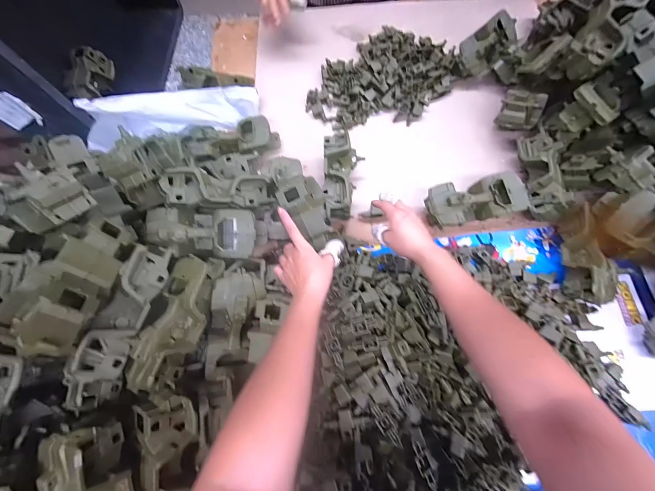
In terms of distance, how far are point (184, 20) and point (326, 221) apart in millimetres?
738

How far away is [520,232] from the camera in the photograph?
0.560 metres

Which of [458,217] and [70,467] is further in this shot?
[458,217]

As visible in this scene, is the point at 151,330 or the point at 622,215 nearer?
the point at 151,330

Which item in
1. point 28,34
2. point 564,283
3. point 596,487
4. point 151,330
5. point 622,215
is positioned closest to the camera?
point 596,487

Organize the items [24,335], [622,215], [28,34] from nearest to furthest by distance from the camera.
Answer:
[24,335] < [622,215] < [28,34]

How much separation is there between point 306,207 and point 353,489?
1.384 ft

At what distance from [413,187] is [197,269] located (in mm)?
453

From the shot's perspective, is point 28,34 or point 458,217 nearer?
point 458,217

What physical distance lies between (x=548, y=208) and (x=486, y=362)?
0.358m

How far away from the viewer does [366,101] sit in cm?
64.5

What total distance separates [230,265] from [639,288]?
721mm

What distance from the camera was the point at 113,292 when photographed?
37.6cm

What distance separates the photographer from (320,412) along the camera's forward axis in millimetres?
429

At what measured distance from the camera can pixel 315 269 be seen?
0.387 m

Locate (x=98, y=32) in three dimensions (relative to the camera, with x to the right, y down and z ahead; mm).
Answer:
(-543, -506, 680)

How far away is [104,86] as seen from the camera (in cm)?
65.6

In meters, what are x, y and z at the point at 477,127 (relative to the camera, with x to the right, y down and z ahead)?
(0.339, -0.267, 0.647)

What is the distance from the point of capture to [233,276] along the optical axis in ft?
1.408

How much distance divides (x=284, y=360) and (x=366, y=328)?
15.6 centimetres

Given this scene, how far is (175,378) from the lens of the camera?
15.35 inches

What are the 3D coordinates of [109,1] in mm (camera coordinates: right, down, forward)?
(-522, -584, 685)

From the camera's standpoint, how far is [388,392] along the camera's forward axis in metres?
0.422
